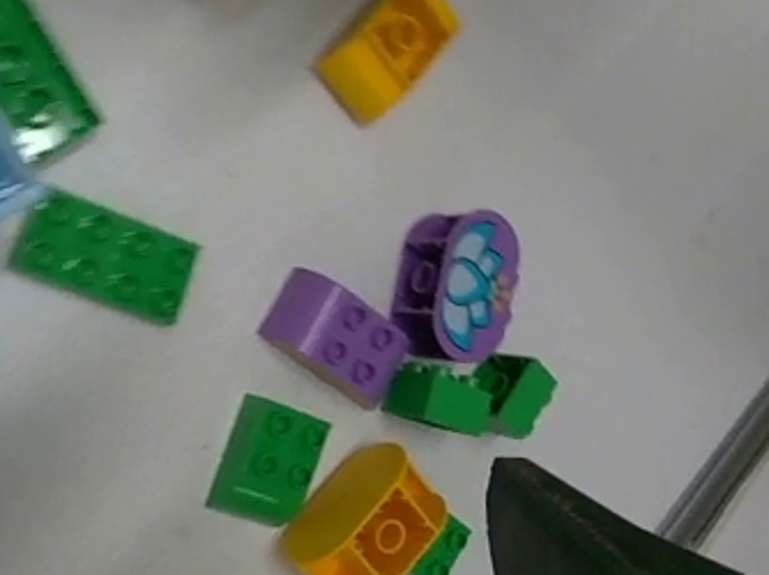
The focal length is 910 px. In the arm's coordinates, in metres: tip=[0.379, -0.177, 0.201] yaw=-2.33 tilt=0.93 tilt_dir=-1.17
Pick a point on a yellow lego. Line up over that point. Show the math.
Yellow lego: at (399, 37)
Going straight down, the gripper lands at: (3, 394)
Offset right in the picture ≈ 0.155 m
Offset up in the picture ≈ 0.139 m
Picture right, in the arm's axes = (cos(yaw), sin(yaw)) = (cos(-2.33), sin(-2.33)) = (-0.688, -0.725)
Picture up, in the arm's axes = (-sin(yaw), cos(yaw)) = (0.725, -0.688)
Move = offset right × picture right + offset up × picture up = 0.155 × (-0.688, -0.725) + 0.139 × (0.725, -0.688) = (-0.006, -0.208) m
New position = tip + move = (0.379, -0.177) + (-0.006, -0.208) = (0.373, -0.385) m
Distance to move = √((-0.006)² + (-0.208)²) = 0.208 m
Lined up before the move (within 0.02 m)? 0.208 ≥ 0.02, so no
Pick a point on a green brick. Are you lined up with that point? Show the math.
Green brick: at (275, 445)
Going straight down, the gripper lands at: (3, 394)
Offset right in the picture ≈ 0.098 m
Offset up in the picture ≈ -0.022 m
Picture right, in the arm's axes = (cos(yaw), sin(yaw)) = (cos(-2.33), sin(-2.33)) = (-0.688, -0.725)
Picture up, in the arm's axes = (-sin(yaw), cos(yaw)) = (0.725, -0.688)
Move = offset right × picture right + offset up × picture up = 0.098 × (-0.688, -0.725) + (-0.022) × (0.725, -0.688) = (-0.083, -0.056) m
New position = tip + move = (0.379, -0.177) + (-0.083, -0.056) = (0.296, -0.233) m
Distance to move = √((-0.083)² + (-0.056)²) = 0.100 m
Lined up (within 0.02 m)? 0.100 ≥ 0.02, so no
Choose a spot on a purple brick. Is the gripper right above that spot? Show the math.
Purple brick: at (321, 325)
Going straight down, the gripper lands at: (3, 394)
Offset right in the picture ≈ 0.117 m
Offset up in the picture ≈ 0.024 m
Picture right, in the arm's axes = (cos(yaw), sin(yaw)) = (cos(-2.33), sin(-2.33)) = (-0.688, -0.725)
Picture up, in the arm's axes = (-sin(yaw), cos(yaw)) = (0.725, -0.688)
Move = offset right × picture right + offset up × picture up = 0.117 × (-0.688, -0.725) + 0.024 × (0.725, -0.688) = (-0.063, -0.101) m
New position = tip + move = (0.379, -0.177) + (-0.063, -0.101) = (0.316, -0.278) m
Distance to move = √((-0.063)² + (-0.101)²) = 0.119 m
Lined up (within 0.02 m)? 0.119 ≥ 0.02, so no
